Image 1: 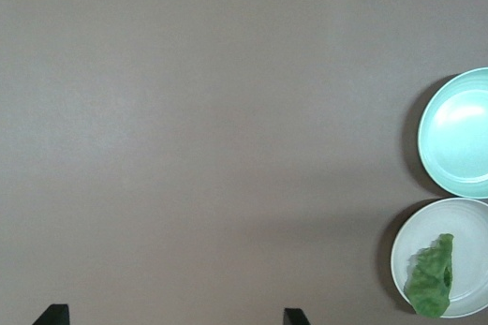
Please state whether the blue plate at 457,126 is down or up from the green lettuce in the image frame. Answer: Up
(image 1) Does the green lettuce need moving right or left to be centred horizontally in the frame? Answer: Left
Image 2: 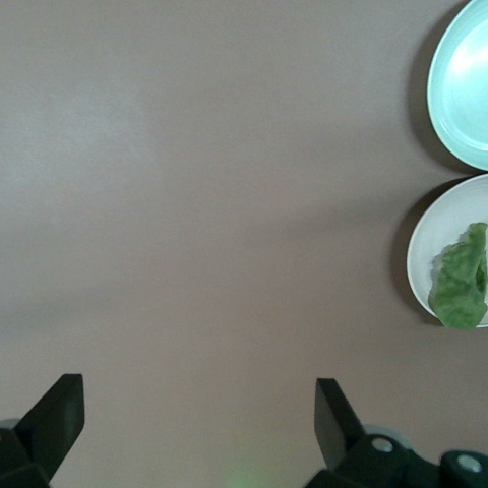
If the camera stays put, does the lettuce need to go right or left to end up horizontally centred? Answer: Left
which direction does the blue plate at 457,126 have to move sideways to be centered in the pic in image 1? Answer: Left
